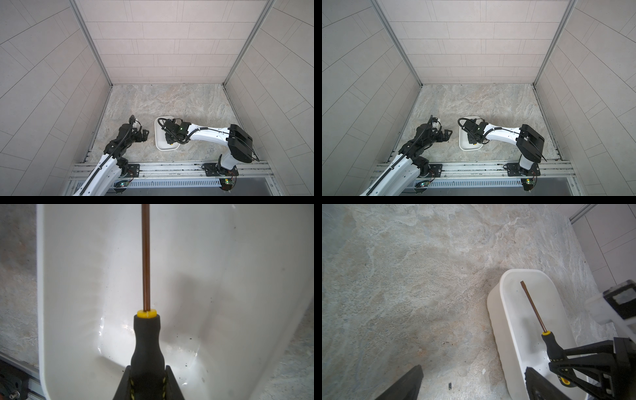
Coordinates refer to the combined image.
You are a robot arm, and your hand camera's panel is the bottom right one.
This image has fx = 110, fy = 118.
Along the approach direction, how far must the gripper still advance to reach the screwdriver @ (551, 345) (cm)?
About 8.6 centimetres along the axis.
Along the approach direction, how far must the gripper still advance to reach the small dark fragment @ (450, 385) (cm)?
About 3.8 centimetres along the axis.
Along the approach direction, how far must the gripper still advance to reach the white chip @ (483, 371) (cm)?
About 6.5 centimetres along the axis.
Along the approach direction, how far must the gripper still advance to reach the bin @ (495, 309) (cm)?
About 11.3 centimetres along the axis.
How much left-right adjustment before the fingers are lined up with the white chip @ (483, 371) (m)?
Roughly 0.013 metres right for the white chip @ (483, 371).
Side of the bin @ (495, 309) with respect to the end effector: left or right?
Right for the bin @ (495, 309).
